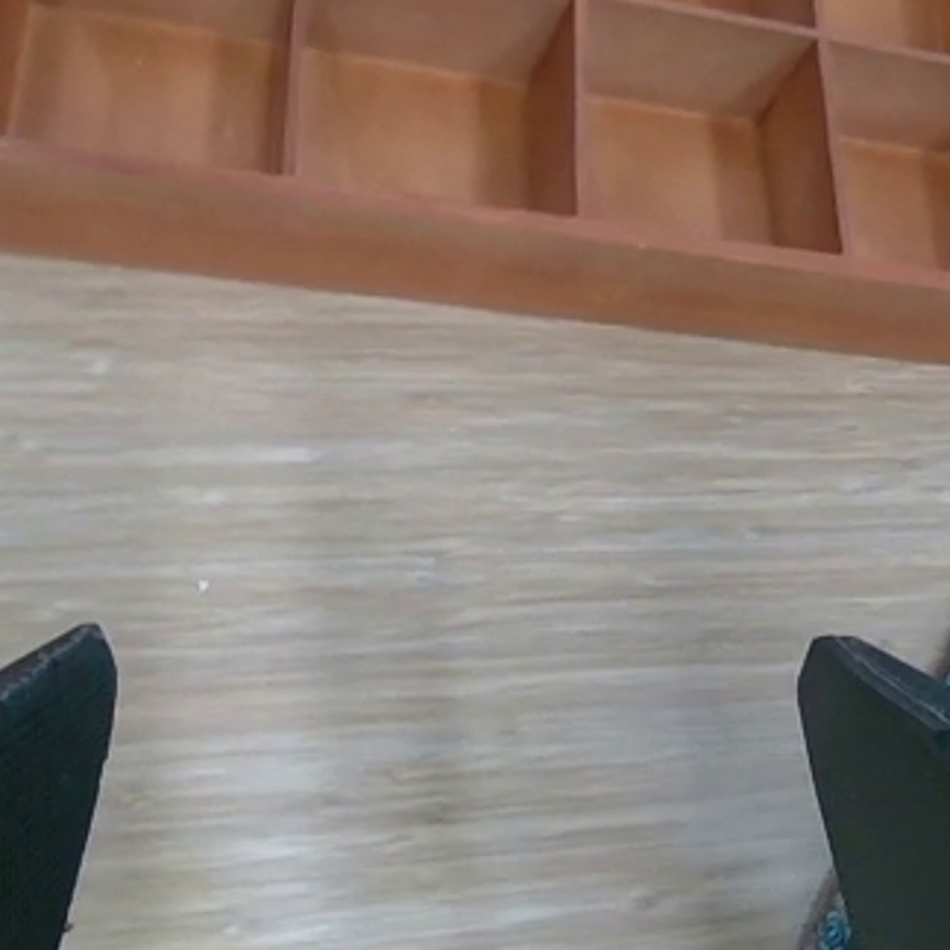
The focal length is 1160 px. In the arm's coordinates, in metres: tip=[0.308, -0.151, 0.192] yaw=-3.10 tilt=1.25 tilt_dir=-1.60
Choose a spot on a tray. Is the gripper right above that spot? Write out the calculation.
Tray: pixel (675, 74)
Where the gripper would land: (321, 822)
Offset right in the picture ≈ 0.102 m
Offset up in the picture ≈ 0.244 m
Picture right, in the arm's axes = (cos(yaw), sin(yaw)) = (cos(-3.10), sin(-3.10)) = (-0.999, -0.042)
Picture up, in the arm's axes = (-sin(yaw), cos(yaw)) = (0.042, -0.999)
Move = offset right × picture right + offset up × picture up = 0.102 × (-0.999, -0.042) + 0.244 × (0.042, -0.999) = (-0.092, -0.248) m
New position = tip + move = (0.308, -0.151) + (-0.092, -0.248) = (0.216, -0.399) m
Length of the move = √((-0.092)² + (-0.248)²) = 0.265 m
Lined up (within 0.02 m)? 0.265 ≥ 0.02, so no
